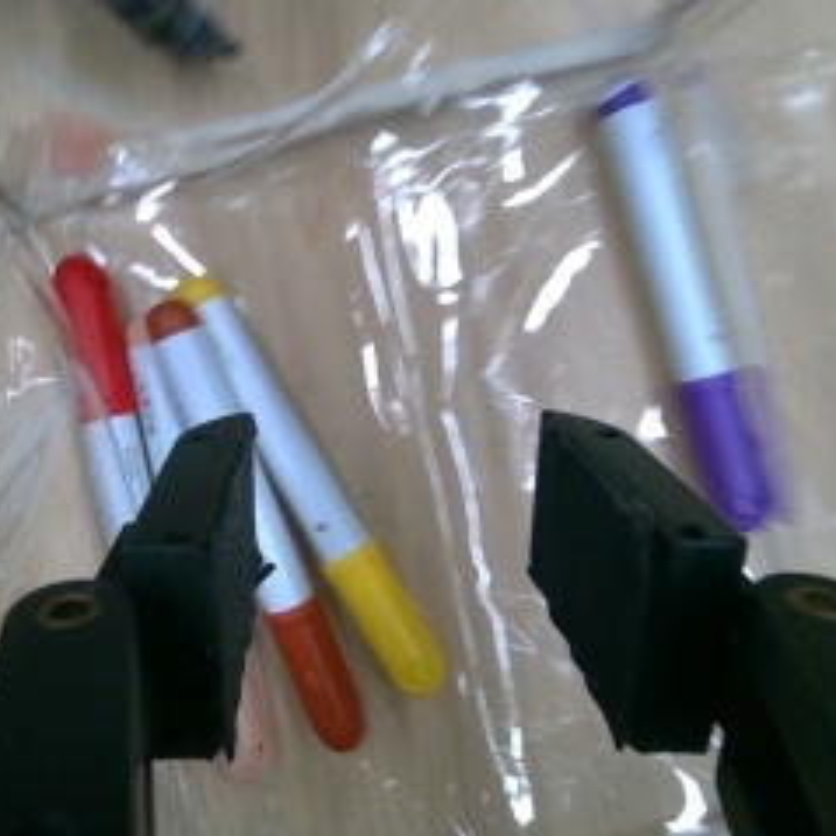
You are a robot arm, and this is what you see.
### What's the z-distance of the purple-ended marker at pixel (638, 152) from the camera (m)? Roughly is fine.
Its depth is about 0.22m.

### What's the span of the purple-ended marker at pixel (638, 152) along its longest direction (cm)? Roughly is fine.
I'd guess 13cm.

